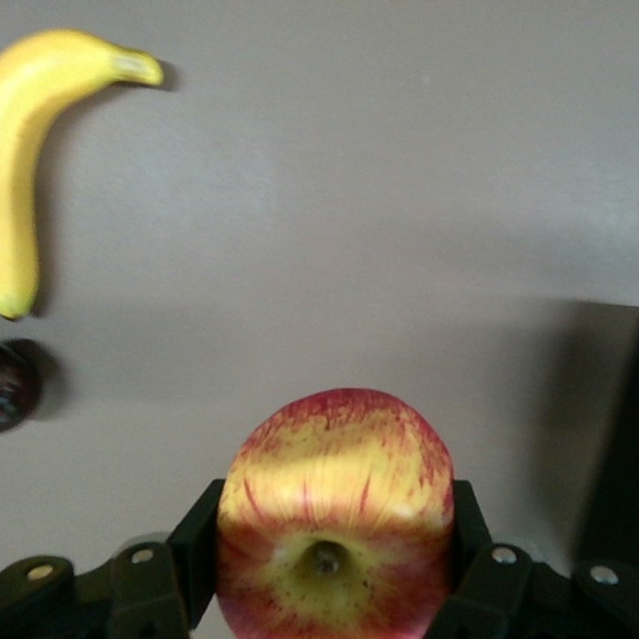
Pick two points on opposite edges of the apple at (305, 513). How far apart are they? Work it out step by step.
True size ≈ 6.0 cm
Edge pixels: (217, 513), (453, 513)
Size in pixels = 453 − 217 = 236 px
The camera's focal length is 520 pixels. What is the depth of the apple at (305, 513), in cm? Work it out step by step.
Distance from the camera = focal length × true size / size in pixels = 520 × 6.0 / 236 = 13.2 cm
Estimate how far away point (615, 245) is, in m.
0.357
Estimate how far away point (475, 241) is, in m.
0.353
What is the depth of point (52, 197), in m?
0.339
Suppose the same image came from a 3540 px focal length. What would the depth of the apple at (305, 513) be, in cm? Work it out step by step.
Distance from the camera = focal length × true size / size in pixels = 3540 × 6.0 / 236 = 90.0 cm
